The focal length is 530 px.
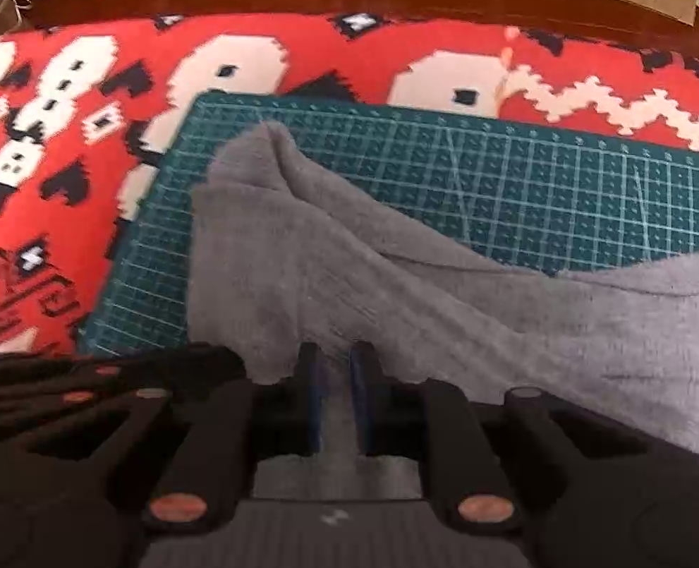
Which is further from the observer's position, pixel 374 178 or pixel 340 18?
pixel 340 18

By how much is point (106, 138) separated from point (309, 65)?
12.2 centimetres

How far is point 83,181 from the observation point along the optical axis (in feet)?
0.83

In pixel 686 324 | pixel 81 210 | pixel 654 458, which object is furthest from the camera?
pixel 81 210

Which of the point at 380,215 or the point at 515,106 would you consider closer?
the point at 380,215

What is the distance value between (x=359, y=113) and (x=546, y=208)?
0.306 feet

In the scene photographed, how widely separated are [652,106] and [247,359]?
0.657ft

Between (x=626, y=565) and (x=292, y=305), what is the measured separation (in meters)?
0.14

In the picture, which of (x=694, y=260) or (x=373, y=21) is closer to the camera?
(x=694, y=260)

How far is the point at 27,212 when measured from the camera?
257 millimetres

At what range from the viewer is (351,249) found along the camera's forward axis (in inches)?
7.17

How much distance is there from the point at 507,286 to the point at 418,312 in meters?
0.03

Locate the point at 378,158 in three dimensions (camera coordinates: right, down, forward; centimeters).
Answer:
(1.2, -5.3, 21.6)

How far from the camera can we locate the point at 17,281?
23.9 centimetres

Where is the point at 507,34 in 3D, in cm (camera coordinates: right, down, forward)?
(7.9, -12.0, 22.7)

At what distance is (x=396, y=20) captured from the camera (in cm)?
24.6

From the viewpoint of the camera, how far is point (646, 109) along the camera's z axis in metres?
0.20

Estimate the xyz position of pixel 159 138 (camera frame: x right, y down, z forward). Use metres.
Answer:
(-0.099, -0.074, 0.252)

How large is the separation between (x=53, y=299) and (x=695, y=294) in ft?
0.90

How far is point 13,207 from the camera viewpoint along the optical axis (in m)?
0.26

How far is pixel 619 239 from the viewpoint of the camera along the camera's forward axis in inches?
7.02

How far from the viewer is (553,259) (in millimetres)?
182

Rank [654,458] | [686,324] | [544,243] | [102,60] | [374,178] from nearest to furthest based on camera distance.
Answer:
[654,458] < [686,324] < [544,243] < [374,178] < [102,60]
